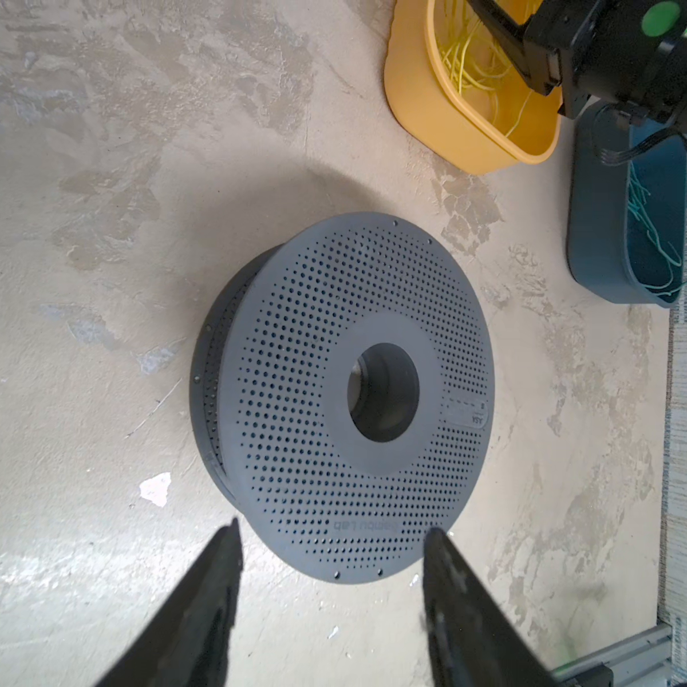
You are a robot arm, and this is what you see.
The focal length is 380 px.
If the goal is to move the gripper away from the yellow plastic tub at column 443, row 118, is the correct sideways direction left or right? Format: JSON
Answer:
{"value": "left"}
how far and which way, in camera directions (left/right, up/down, forward/back), is the grey spool at column 340, row 406 from the yellow plastic tub at column 443, row 118? (Unit: centimetres) Roughly is fine. Count left and up and forward as positive. Format: JSON
Answer:
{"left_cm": 8, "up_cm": -19, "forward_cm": -8}
